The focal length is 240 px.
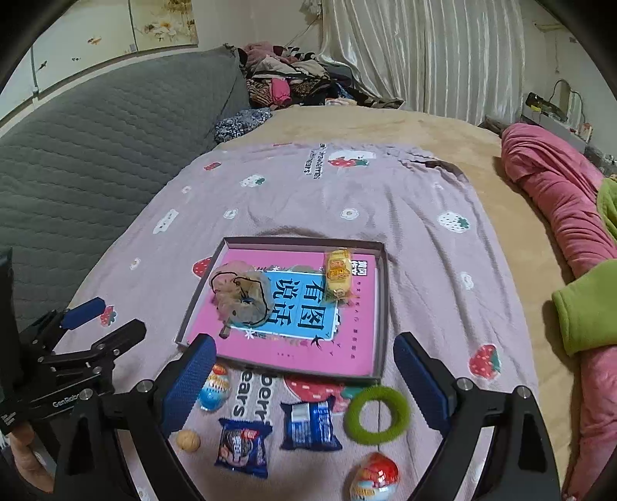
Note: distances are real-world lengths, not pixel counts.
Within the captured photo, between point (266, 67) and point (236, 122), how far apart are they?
0.738 meters

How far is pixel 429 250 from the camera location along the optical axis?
39.4 cm

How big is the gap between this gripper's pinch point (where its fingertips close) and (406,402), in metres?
0.199

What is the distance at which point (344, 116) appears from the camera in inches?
41.49

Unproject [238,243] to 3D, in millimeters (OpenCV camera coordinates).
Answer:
(-133, -50, 453)

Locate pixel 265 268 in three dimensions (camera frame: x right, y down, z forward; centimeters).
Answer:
(-7.4, -0.1, 42.2)

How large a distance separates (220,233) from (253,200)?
0.122 m

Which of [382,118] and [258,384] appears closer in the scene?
[258,384]

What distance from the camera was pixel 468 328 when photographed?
29.0 cm

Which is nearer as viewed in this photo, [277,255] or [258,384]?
[258,384]

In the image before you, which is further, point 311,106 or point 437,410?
point 311,106

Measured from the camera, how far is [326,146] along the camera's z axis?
72.8 cm

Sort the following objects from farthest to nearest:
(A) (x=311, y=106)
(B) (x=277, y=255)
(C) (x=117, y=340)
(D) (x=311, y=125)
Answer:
(A) (x=311, y=106) → (D) (x=311, y=125) → (B) (x=277, y=255) → (C) (x=117, y=340)

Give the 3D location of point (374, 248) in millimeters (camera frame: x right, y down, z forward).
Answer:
(118, -36, 399)

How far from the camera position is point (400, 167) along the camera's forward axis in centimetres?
59.8

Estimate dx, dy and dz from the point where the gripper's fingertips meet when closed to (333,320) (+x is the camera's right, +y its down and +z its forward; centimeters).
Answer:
(3.9, 3.9, 21.3)

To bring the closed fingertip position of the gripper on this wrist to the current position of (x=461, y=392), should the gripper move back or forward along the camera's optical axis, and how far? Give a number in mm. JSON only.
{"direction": "back", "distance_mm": 65}

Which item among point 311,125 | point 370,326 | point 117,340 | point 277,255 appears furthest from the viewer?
point 311,125

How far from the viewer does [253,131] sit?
3.417 ft

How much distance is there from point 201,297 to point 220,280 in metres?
0.066

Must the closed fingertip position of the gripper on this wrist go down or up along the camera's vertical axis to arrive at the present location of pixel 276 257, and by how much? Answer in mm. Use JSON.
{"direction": "up", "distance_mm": 58}

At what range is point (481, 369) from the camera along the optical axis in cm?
24.4

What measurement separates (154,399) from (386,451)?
26.7cm

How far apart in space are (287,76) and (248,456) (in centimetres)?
198.2

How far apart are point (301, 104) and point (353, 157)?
1125 mm

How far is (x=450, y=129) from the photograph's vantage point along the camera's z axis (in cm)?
88.1

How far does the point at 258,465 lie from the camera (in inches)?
8.00
